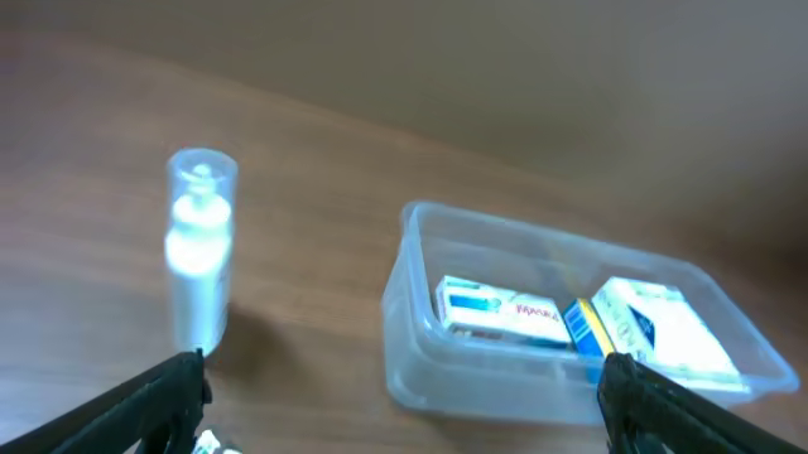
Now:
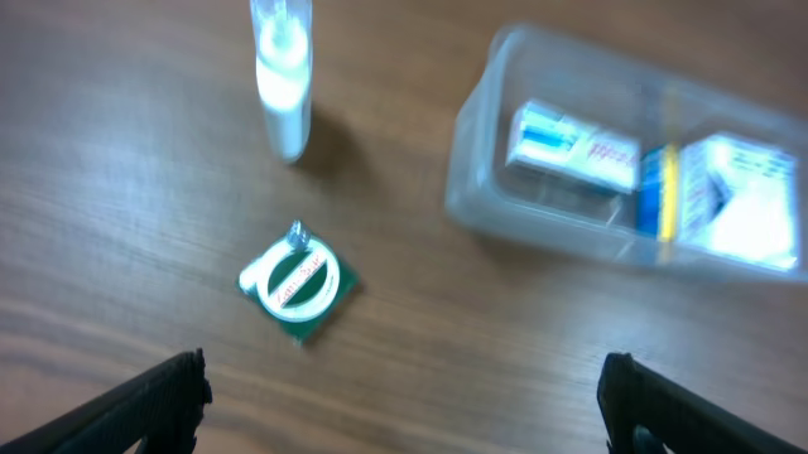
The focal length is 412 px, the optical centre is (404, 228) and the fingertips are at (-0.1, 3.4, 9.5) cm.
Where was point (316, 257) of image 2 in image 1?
out of view
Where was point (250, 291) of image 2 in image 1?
out of view
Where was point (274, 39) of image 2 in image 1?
[192, 201]
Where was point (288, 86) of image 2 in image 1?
[205, 249]
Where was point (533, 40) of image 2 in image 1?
[437, 209]
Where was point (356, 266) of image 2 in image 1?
out of view
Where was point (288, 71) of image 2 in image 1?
[206, 231]
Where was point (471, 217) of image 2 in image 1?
[423, 390]
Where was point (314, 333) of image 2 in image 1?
out of view
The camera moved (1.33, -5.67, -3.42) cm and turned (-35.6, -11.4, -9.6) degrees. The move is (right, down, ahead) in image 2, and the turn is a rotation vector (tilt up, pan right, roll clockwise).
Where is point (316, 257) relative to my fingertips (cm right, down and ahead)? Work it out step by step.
In image 1: out of view, so can't triangulate
Depth ~ 28.4 cm
Right of the camera = (x - centre x) * depth / focal length = (316 - 404) * 28.4 / 412 = -6.1 cm
Down from the camera = (y - centre y) * depth / focal length = (257 - 228) * 28.4 / 412 = 2.0 cm
From the fingertips = (right, down, depth) - fingertips = (-6.1, 2.0, 28.4) - (-0.1, 3.4, 9.5) = (-6.0, -1.4, 18.9) cm
Between the fingers? no
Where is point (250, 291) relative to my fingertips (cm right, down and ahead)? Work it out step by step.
In image 1: out of view, so can't triangulate
Depth ~ 26.9 cm
Right of the camera = (x - centre x) * depth / focal length = (250 - 404) * 26.9 / 412 = -10.1 cm
Down from the camera = (y - centre y) * depth / focal length = (291 - 228) * 26.9 / 412 = 4.1 cm
From the fingertips = (right, down, depth) - fingertips = (-10.1, 4.1, 26.9) - (-0.1, 3.4, 9.5) = (-10.0, 0.7, 17.4) cm
Between the fingers? no
